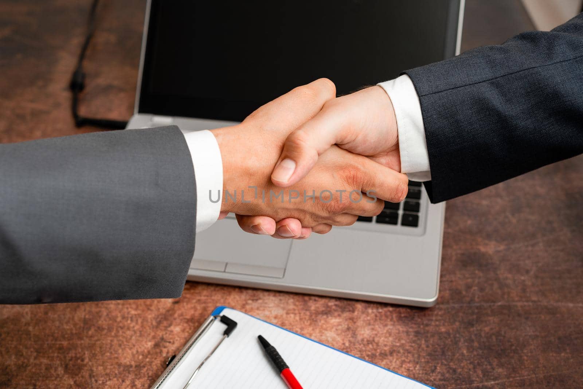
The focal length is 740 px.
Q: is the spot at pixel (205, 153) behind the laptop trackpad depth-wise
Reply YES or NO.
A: NO.
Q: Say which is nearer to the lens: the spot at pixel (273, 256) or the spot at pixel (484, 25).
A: spot at pixel (273, 256)
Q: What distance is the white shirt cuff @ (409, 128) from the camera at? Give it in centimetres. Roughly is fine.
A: 62
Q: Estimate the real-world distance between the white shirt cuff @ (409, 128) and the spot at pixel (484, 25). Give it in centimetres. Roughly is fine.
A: 37
